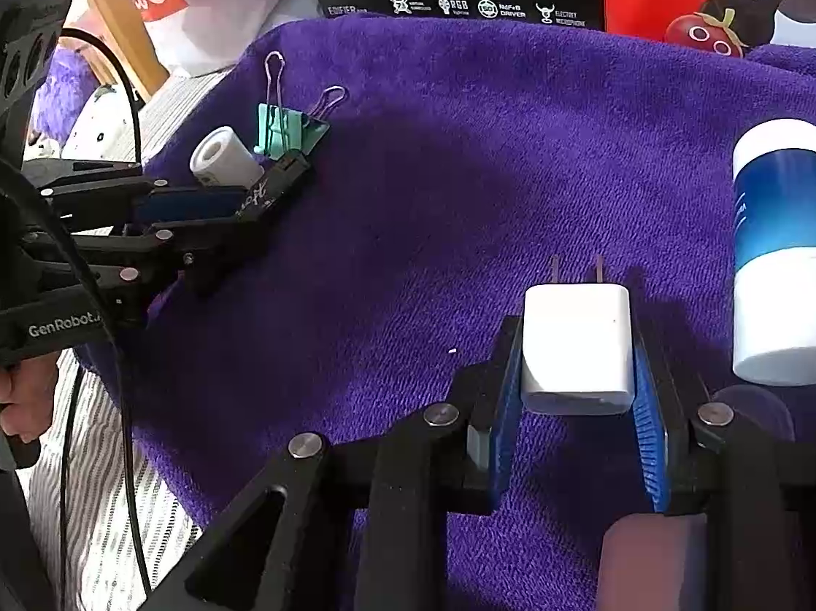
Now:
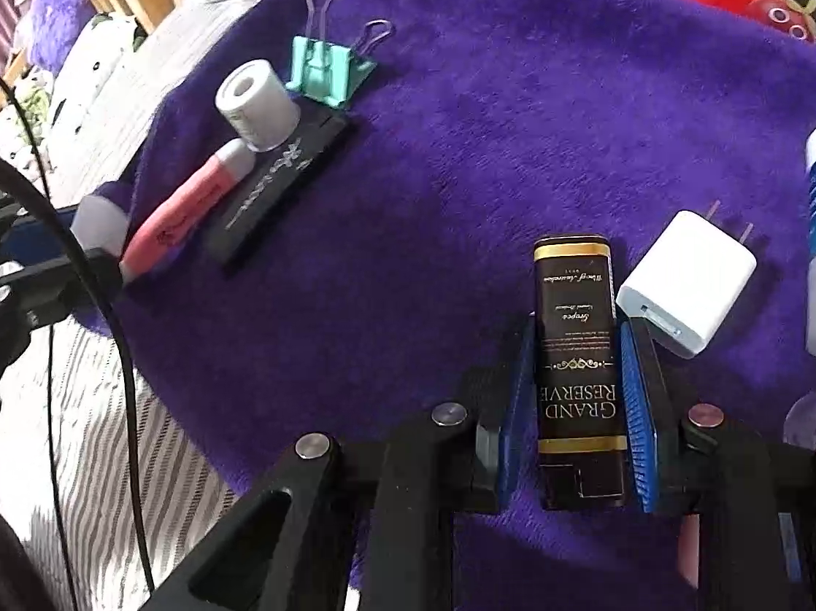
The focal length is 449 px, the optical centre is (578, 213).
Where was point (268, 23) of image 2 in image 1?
[236, 93]
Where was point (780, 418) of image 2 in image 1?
hidden
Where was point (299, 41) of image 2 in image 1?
[262, 108]
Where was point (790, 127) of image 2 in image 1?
[717, 146]
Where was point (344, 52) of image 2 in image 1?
[298, 115]
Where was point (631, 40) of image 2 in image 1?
[552, 81]
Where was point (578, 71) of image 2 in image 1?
[506, 117]
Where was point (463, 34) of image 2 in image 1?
[404, 94]
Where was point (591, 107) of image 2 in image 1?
[517, 151]
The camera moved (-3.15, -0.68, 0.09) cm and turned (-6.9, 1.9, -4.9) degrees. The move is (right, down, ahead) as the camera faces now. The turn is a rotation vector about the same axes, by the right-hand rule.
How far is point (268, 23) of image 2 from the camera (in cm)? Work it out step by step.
Match in image 1: (236, 93)
Lens distortion: too large to triangulate
Estimated depth ≈ 17.5 cm
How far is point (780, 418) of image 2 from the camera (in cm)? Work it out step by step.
Match in image 1: hidden, so can't triangulate
Estimated depth ≈ 11.5 cm
